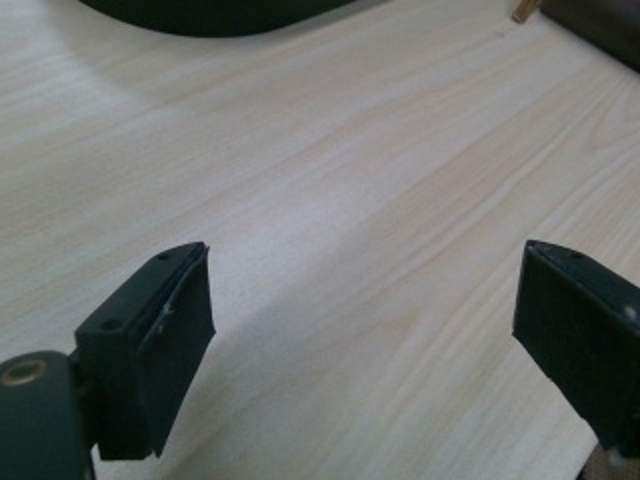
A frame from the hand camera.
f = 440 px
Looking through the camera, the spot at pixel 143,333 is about 6.7 cm away.
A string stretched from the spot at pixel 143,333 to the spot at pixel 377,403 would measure 8.6 cm.
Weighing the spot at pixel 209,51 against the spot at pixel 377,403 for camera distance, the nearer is the spot at pixel 377,403.
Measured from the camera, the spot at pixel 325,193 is 16.4 cm away.
